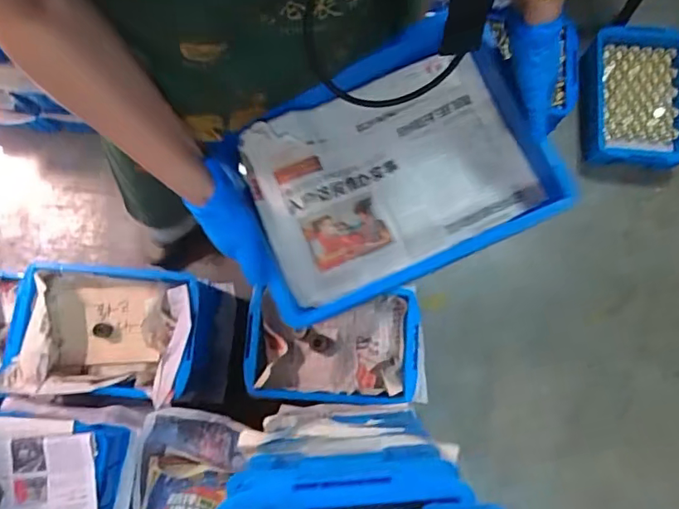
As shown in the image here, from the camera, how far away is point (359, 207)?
0.624m

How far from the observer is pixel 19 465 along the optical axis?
84.8 cm

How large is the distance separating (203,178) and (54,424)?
0.612 m

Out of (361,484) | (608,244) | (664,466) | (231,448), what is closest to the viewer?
(361,484)

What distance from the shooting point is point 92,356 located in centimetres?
106.5

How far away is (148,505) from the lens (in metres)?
0.980

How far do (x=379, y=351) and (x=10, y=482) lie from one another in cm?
70.3

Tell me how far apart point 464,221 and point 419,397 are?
0.655 meters

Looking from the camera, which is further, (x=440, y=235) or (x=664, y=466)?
(x=664, y=466)

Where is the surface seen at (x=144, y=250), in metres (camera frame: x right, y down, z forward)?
(-0.480, -0.009, 1.300)

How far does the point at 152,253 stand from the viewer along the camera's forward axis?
1.296 meters

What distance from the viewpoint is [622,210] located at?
133.7cm

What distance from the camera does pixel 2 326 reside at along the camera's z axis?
1278 millimetres

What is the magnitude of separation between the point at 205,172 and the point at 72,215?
105.0 centimetres

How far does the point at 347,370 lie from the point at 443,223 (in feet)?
1.974

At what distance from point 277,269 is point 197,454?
0.542m

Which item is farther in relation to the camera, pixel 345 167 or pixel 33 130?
pixel 33 130

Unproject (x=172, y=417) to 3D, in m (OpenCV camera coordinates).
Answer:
(-0.290, 0.282, 0.917)

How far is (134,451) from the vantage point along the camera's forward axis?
3.093 ft

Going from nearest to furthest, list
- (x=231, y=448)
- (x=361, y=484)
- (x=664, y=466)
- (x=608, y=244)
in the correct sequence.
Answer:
1. (x=361, y=484)
2. (x=231, y=448)
3. (x=664, y=466)
4. (x=608, y=244)

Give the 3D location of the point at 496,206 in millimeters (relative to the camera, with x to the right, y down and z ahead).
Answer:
(181, -55, 600)

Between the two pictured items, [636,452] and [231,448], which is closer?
[231,448]

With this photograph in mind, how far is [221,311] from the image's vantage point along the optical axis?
120.2 cm
